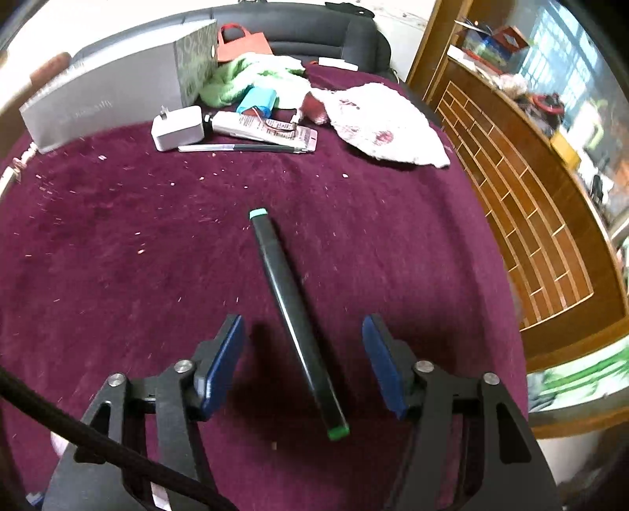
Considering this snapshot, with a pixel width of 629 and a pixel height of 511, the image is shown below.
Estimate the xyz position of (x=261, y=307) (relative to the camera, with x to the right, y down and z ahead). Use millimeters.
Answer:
(-24, 29, 141)

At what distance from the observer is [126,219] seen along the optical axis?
0.153m

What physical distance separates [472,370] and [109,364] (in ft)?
0.820

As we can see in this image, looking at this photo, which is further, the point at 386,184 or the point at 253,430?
the point at 386,184

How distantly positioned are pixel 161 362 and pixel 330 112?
23.5 cm

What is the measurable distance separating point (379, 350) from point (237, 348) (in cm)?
6.2

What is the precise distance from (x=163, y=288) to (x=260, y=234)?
0.237ft

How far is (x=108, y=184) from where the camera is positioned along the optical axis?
16.7 centimetres

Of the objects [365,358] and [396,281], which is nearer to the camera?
[365,358]

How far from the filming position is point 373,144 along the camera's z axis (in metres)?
0.198

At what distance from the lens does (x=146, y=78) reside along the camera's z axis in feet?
0.516

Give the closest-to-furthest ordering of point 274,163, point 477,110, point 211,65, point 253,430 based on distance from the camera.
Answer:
1. point 253,430
2. point 274,163
3. point 211,65
4. point 477,110

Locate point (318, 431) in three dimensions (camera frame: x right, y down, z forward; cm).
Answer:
(0.9, 9.6, 11.1)

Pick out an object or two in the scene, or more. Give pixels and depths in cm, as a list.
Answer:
- tube (260, 128): 20.2 cm
- black marker (293, 311): 13.0 cm
- white charger (177, 128): 17.7 cm
- pen (240, 147): 19.8 cm

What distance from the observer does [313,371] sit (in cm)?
11.7

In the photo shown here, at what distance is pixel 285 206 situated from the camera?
17.7cm

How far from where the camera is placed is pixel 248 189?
0.591ft

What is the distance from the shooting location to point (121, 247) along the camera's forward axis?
0.469 feet
